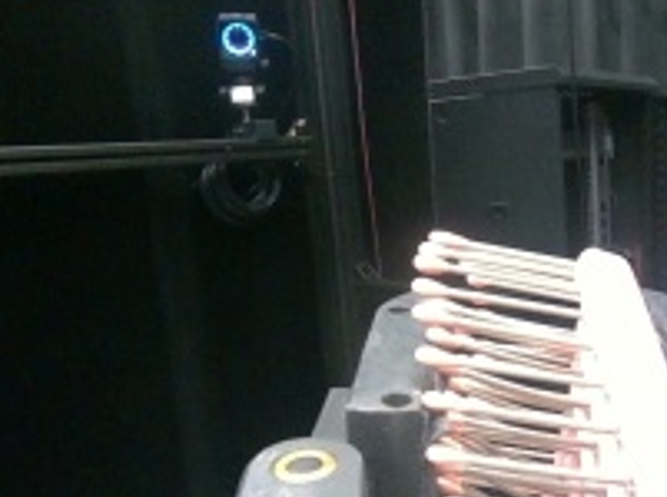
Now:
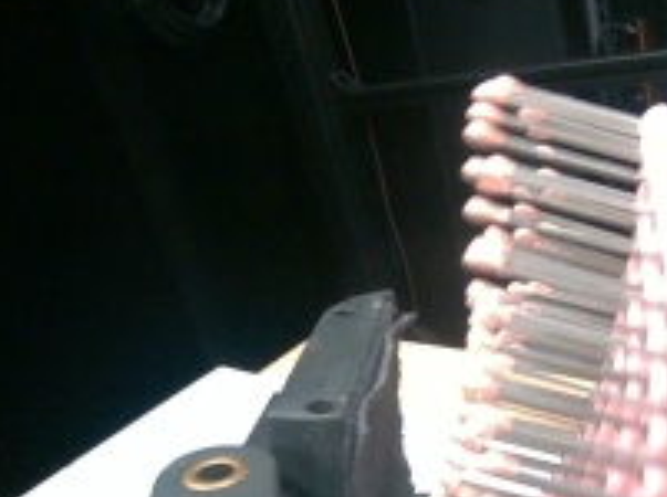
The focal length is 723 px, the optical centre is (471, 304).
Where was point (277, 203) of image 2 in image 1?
[286, 369]
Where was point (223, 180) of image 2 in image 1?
[243, 344]
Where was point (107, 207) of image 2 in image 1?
[136, 357]
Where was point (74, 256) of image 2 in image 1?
[96, 398]
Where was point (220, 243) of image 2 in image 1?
[228, 400]
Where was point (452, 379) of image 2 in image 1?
out of view
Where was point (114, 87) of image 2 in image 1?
[167, 255]
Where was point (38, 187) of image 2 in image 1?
[80, 333]
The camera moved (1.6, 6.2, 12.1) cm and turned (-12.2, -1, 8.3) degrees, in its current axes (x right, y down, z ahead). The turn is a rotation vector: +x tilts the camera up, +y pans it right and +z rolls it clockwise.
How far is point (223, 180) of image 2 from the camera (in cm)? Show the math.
Match in image 1: (243, 344)
Lens distortion: small
With the camera's turn undone = (243, 344) rotated by (12.2, 1, -8.3) degrees = (252, 222)
Disparity in y = 222 - 180 = 42 px
Pixels from centre = 222 - 304 = -82 px
Depth = (focal length * move down - pixels from centre * move ahead) / disparity = (723 * 6.2 - (-82) * 12.1) / 42 = (4482.6 - (-992.2)) / 42 = 5474.8 / 42 = 130.4 cm
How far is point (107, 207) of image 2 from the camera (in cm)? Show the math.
Match in image 1: (136, 357)
Lens distortion: small
With the camera's turn undone = (136, 357) rotated by (12.2, 1, -8.3) degrees = (151, 250)
Disparity in x = 151 - 107 = 44 px
Pixels from centre = 151 - 471 = -320 px
Depth = (focal length * move right - pixels from centre * move ahead) / disparity = (723 * 1.6 - (-320) * 12.1) / 44 = (1156.8 - (-3872)) / 44 = 5028.8 / 44 = 114.3 cm
